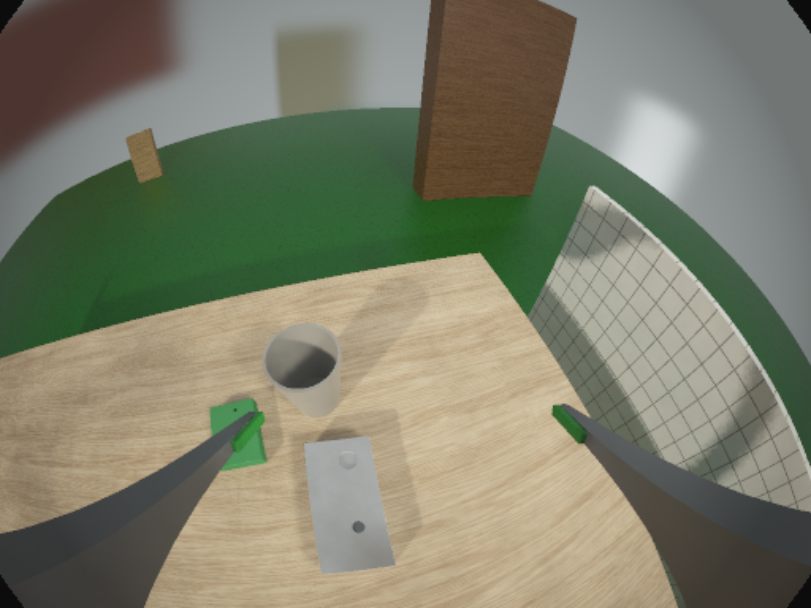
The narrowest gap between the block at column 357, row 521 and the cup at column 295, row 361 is 3.0 cm.
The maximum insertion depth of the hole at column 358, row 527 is 1.9 cm.
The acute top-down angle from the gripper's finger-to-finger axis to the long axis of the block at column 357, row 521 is 79°.
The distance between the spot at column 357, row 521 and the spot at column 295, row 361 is 16.2 cm.
